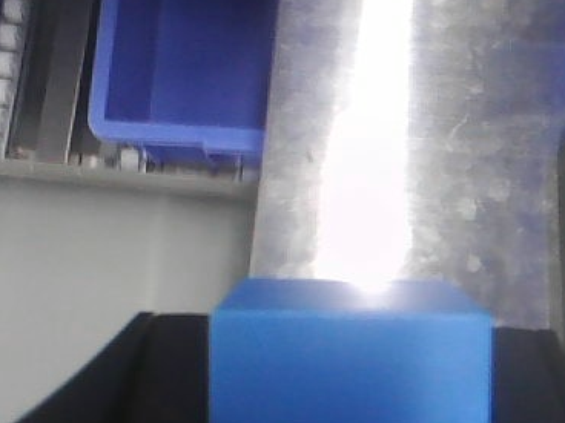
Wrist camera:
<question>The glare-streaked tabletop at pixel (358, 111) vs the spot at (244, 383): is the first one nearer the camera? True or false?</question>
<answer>false</answer>
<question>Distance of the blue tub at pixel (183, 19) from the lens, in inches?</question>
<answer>38.1 in</answer>
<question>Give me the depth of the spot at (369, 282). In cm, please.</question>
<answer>31.1 cm</answer>
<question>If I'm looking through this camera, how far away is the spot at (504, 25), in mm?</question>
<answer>348 mm</answer>
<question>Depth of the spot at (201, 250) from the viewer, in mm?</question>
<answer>1021 mm</answer>
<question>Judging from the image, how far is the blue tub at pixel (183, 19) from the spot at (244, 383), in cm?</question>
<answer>92.4 cm</answer>
